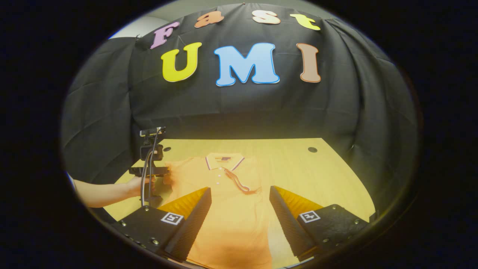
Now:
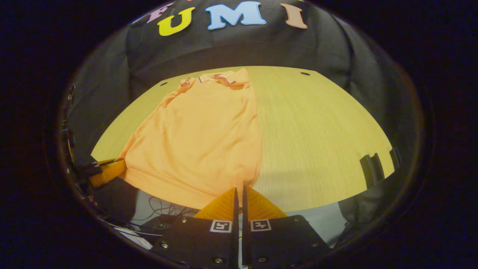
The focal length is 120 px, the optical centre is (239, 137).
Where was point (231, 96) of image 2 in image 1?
[244, 208]
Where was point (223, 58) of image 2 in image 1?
[231, 127]
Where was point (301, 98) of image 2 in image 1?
hidden
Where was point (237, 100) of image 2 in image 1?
[250, 215]
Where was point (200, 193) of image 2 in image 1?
out of view
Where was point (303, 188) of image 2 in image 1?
out of view
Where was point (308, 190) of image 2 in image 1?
out of view
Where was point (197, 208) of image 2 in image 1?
out of view
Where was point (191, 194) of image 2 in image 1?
out of view
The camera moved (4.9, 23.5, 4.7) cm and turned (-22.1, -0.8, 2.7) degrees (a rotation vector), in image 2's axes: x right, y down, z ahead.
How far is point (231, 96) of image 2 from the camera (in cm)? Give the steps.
Same point in image 1: (244, 208)
Lens distortion: too large to triangulate
Depth by eye ≈ 31.2 cm
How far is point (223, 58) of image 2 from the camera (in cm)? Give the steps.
Same point in image 1: (231, 127)
Lens distortion: too large to triangulate
Depth by eye ≈ 58.9 cm
